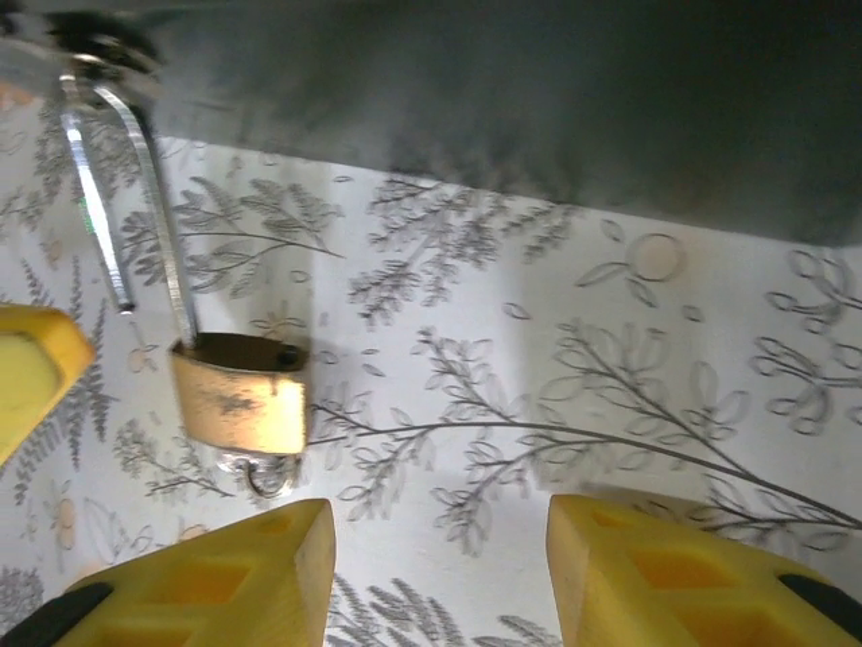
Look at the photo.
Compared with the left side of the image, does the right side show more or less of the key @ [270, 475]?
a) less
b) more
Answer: a
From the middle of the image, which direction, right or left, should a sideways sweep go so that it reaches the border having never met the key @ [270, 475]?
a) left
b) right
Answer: b
